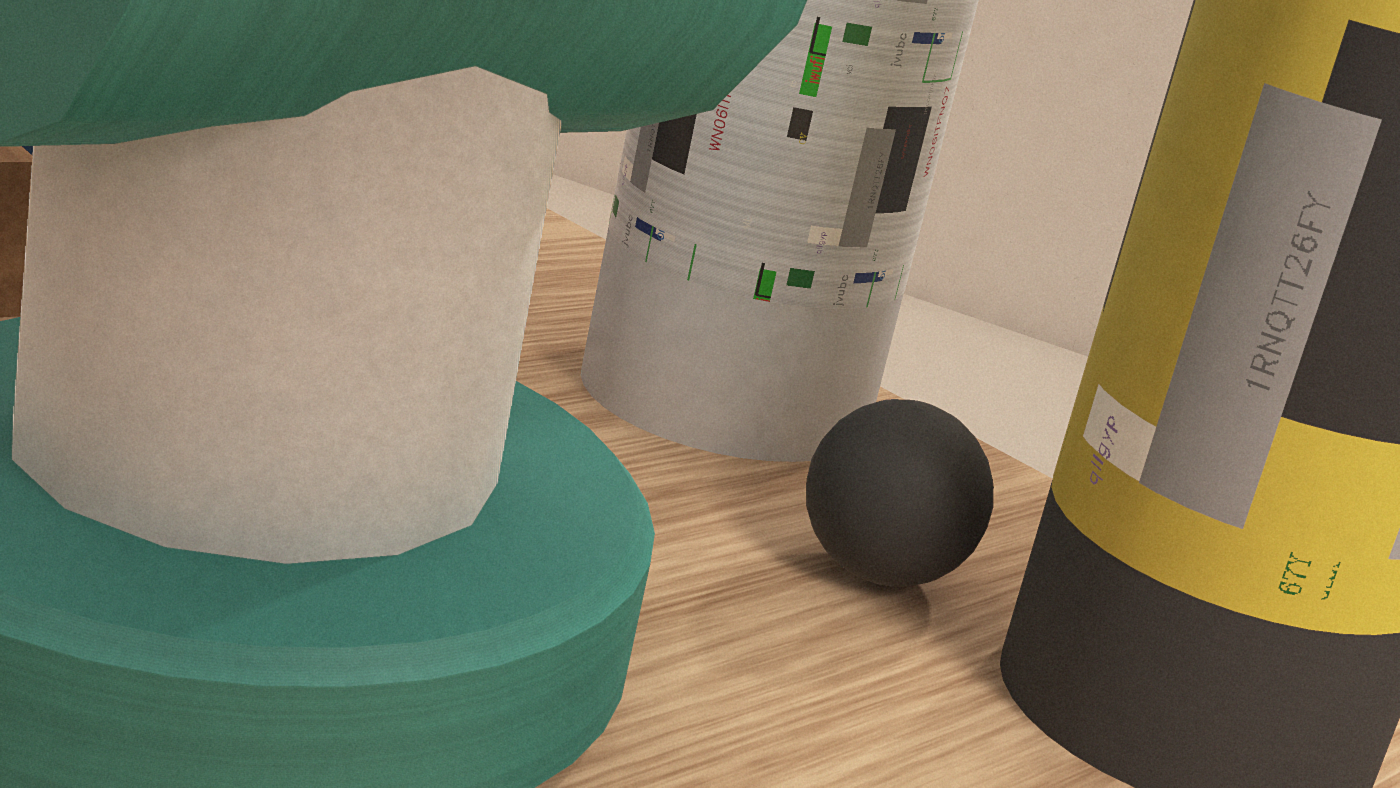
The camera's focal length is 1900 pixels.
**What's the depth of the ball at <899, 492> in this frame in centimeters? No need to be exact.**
38 cm

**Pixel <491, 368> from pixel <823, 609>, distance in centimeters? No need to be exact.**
12 cm

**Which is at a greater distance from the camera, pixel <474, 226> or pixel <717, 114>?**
pixel <717, 114>

